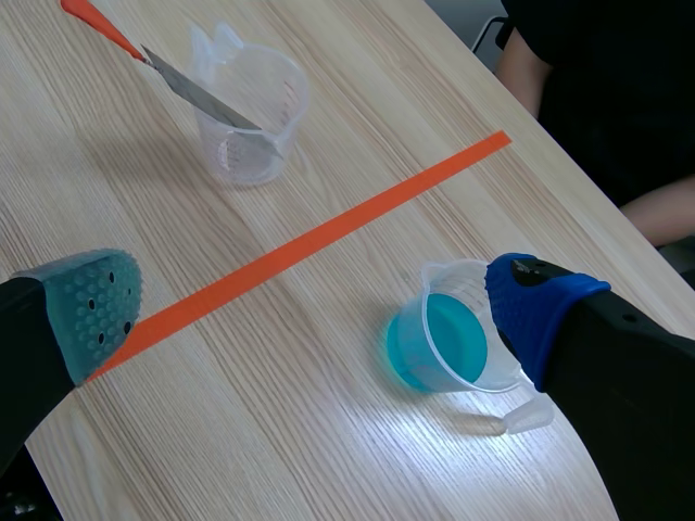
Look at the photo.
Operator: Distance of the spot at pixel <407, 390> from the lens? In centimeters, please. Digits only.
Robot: 34.7
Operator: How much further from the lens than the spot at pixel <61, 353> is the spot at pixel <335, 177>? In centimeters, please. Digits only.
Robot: 33.0
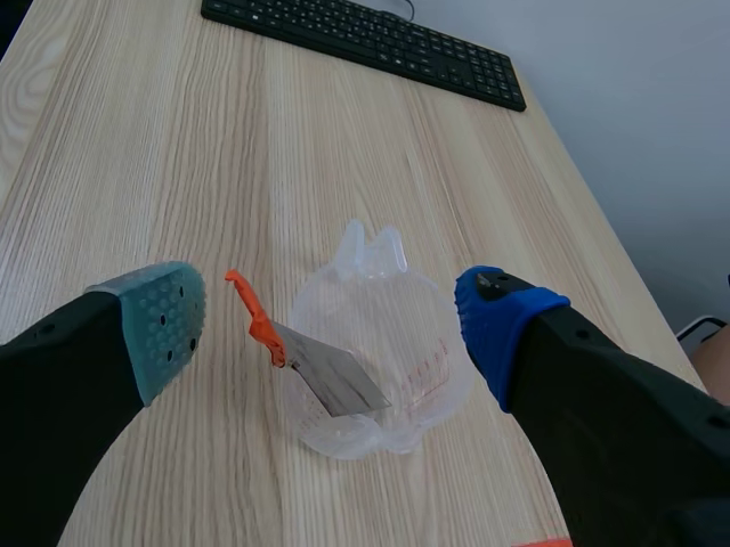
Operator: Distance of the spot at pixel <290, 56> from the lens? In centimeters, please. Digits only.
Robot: 48.0
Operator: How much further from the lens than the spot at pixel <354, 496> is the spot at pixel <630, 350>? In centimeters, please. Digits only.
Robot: 15.4
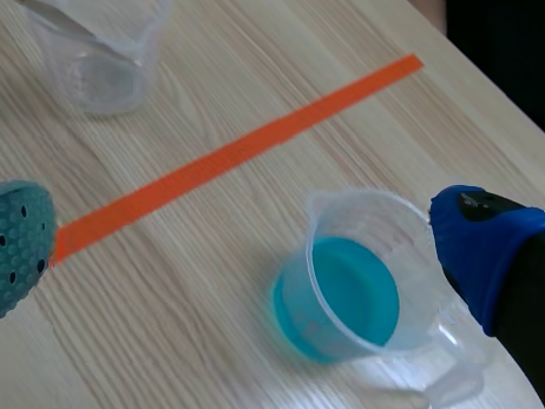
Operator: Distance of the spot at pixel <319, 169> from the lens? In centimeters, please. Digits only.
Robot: 37.6
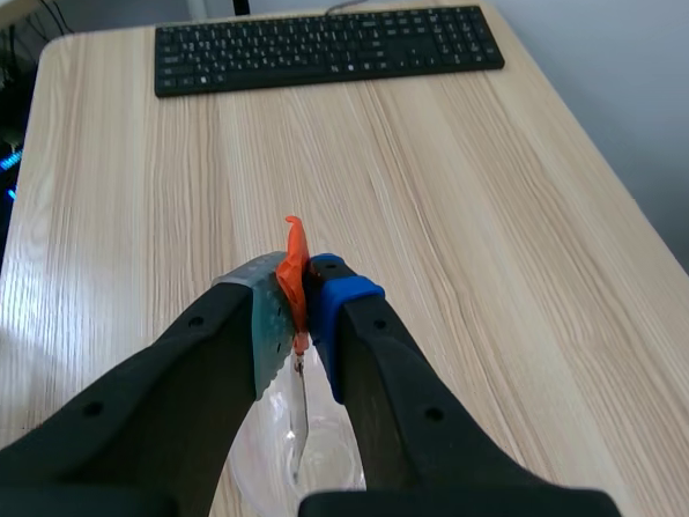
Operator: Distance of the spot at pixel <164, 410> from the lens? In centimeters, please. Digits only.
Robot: 7.1
